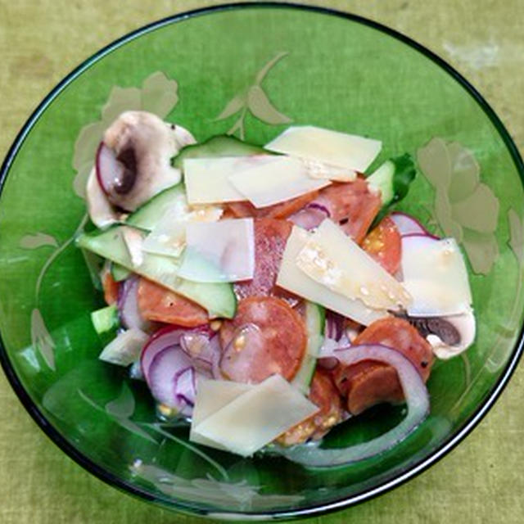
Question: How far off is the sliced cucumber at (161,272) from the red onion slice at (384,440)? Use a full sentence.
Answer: The Euclidean distance from the red onion slice at (384,440) to the sliced cucumber at (161,272) measures 105 millimetres.

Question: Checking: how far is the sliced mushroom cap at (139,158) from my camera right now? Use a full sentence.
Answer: The range from the camera to the sliced mushroom cap at (139,158) is 546 millimetres.

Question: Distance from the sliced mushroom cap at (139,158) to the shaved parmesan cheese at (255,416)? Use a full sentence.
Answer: Measured point to point, the shaved parmesan cheese at (255,416) and the sliced mushroom cap at (139,158) are 121 millimetres apart.

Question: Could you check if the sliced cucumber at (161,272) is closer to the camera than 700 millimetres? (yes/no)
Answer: yes

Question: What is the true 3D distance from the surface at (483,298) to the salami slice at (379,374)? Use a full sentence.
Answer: The straight-line distance between the surface at (483,298) and the salami slice at (379,374) is 62 millimetres.

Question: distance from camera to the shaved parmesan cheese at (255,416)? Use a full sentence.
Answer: The camera depth at the shaved parmesan cheese at (255,416) is 492 millimetres.

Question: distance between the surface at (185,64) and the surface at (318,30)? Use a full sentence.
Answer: Between the surface at (185,64) and the surface at (318,30), the distance is 58 millimetres.

